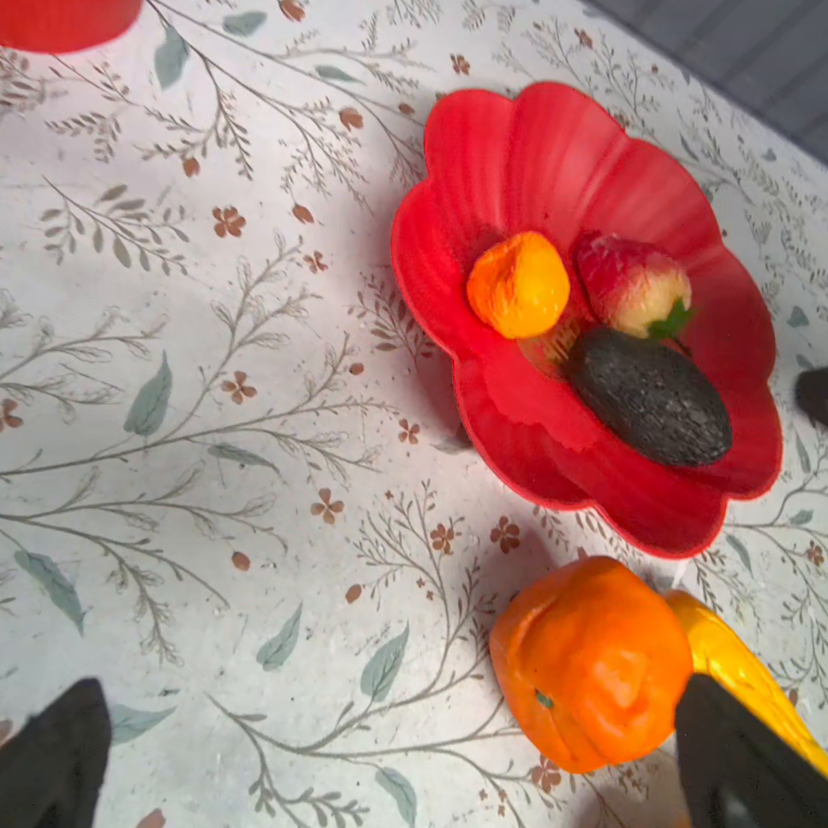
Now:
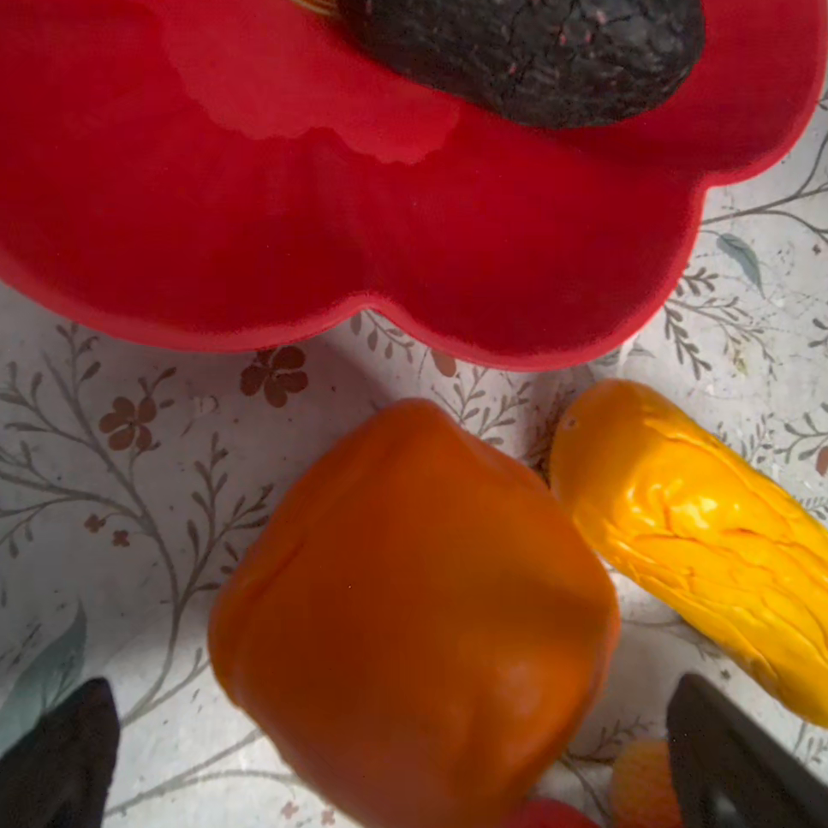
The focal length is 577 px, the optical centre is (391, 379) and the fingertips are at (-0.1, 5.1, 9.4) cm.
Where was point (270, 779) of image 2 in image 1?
[476, 769]
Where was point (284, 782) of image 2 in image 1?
[483, 774]
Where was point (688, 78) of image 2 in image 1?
[725, 452]
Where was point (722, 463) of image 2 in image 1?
[739, 644]
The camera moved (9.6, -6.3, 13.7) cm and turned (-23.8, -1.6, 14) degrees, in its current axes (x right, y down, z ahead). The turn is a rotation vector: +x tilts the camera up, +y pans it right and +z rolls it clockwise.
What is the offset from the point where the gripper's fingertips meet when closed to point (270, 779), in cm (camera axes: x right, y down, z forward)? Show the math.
Match in image 1: (476, 769)
Lens distortion: small
Corrected for the turn = (476, 769) rotated by (23.8, 1.6, -14) degrees = (530, 459)
Shift in y = 459 - 779 = -320 px
Pixels from centre = 459 - 379 = 80 px
Depth = (focal length * move down - pixels from centre * move ahead) / shift = (577 * (-6.3) - 80 * 13.7) / (-320) = (-3635.1 - 1096) / (-320) = -4731.1 / (-320) = 14.8 cm
Right of the camera ~ -3.1 cm
Down from the camera ~ 9.6 cm
From the fingertips = (right, down, depth) - fingertips = (-3.1, 9.6, 14.8) - (-0.1, 5.1, 9.4) = (-3.0, 4.5, 5.4) cm
Between the fingers? no
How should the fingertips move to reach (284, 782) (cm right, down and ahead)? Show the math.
Match in image 1: (483, 774)
Lens distortion: small
Corrected for the turn = (483, 774) rotated by (23.8, 1.6, -14) degrees = (537, 461)
Shift in y = 461 - 782 = -321 px
Pixels from centre = 461 - 379 = 82 px
Depth = (focal length * move down - pixels from centre * move ahead) / shift = (577 * (-6.3) - 82 * 13.7) / (-321) = (-3635.1 - 1123.4) / (-321) = -4758.5 / (-321) = 14.8 cm
Right of the camera ~ -2.7 cm
Down from the camera ~ 9.7 cm
From the fingertips = (right, down, depth) - fingertips = (-2.7, 9.7, 14.8) - (-0.1, 5.1, 9.4) = (-2.6, 4.6, 5.4) cm
Between the fingers? no
